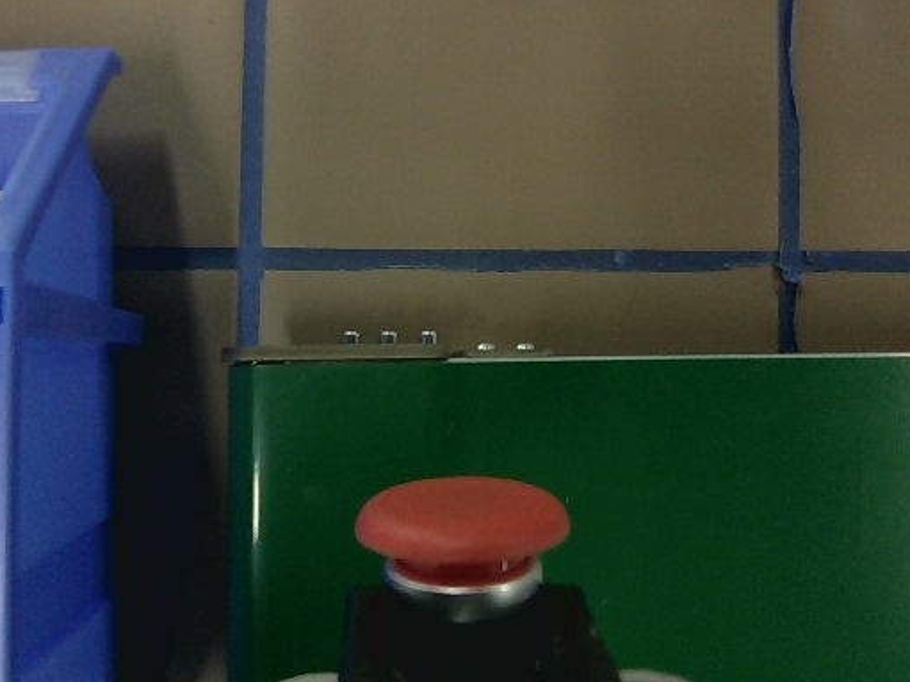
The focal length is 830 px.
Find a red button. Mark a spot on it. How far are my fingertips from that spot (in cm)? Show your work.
Where the fingertips would meet: at (462, 639), depth ~ 16.0 cm
Red button: at (447, 527), depth ~ 14.9 cm
Ahead = object depth - fingertip depth = 14.9 - 16.0 = -1.1 cm
Right of the fingertips ~ -0.4 cm
Down from the fingertips ~ -2.4 cm
Total distance = sqrt(ahead**2 + right**2 + down**2) = sqrt((-1.1)**2 + (-0.4)**2 + (-2.4)**2) = 2.7 cm
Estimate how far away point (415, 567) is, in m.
0.15
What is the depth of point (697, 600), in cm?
29.5
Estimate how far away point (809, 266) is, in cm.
37.6
